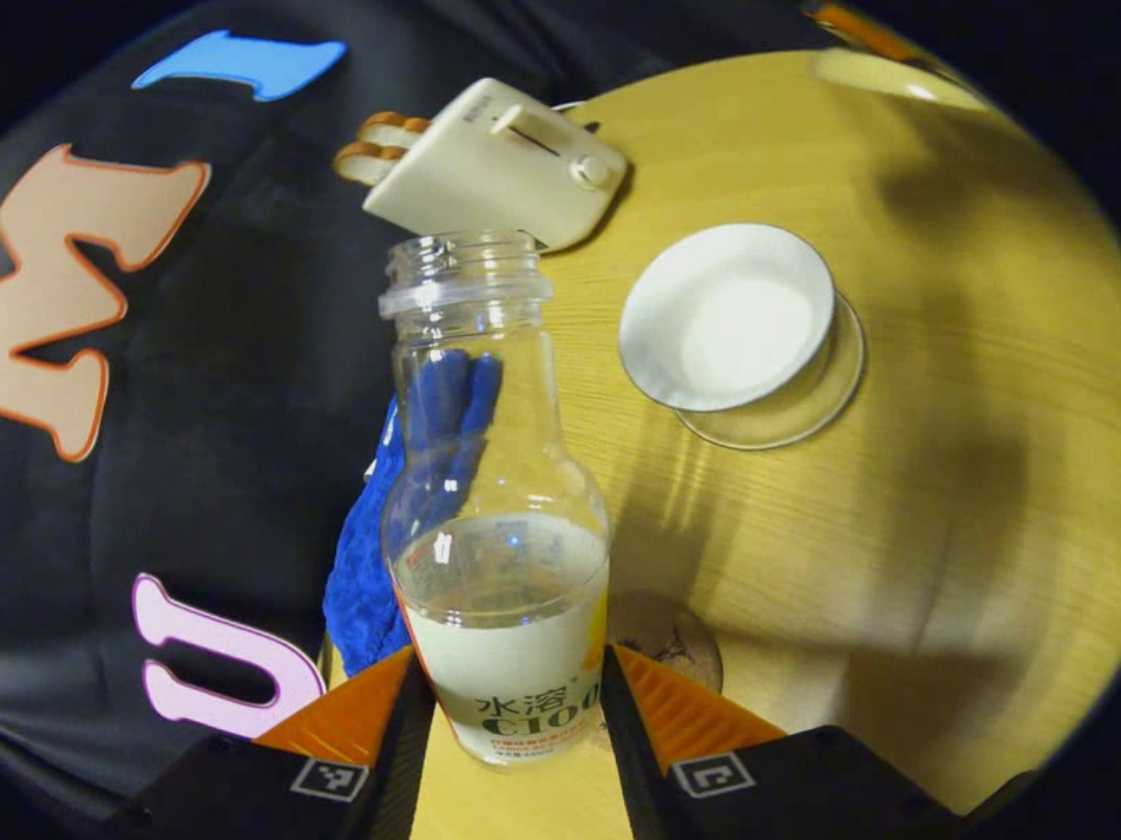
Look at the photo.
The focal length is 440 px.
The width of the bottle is 4.9 cm.
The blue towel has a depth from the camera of 8.7 cm.
